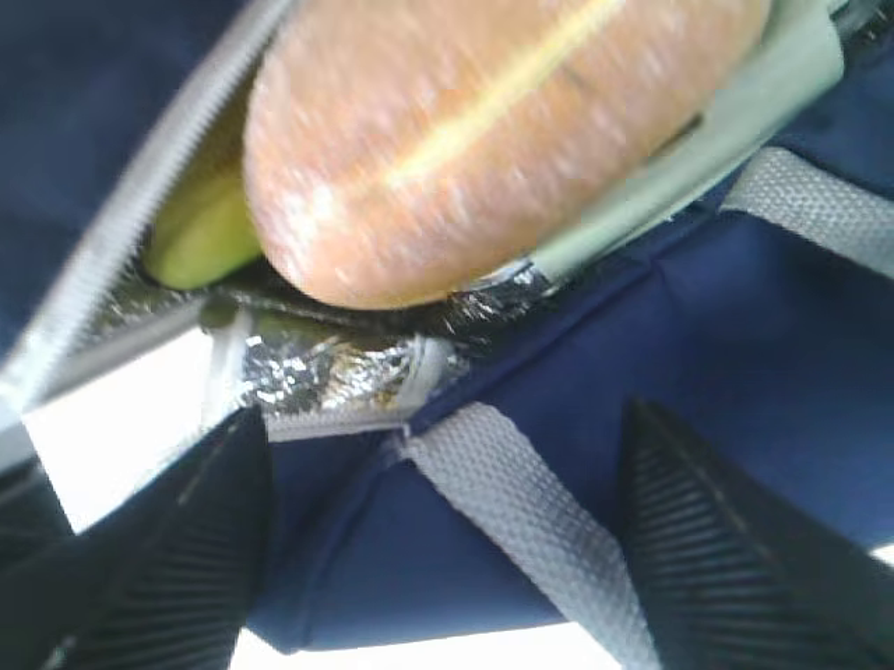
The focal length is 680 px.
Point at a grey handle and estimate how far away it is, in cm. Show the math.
Position in the image: (516, 518)
Opposite edges: (441, 423), (649, 630)
Apparent size = √((649 - 441)² + (630 - 423)²) = 293 px
Physical size ≈ 4.5 cm
Depth = focal length × physical size / apparent size = 680 × 4.5 / 293 = 10.4 cm
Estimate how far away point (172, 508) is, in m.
0.084
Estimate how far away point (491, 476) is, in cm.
11.4
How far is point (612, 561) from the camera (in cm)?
11.2
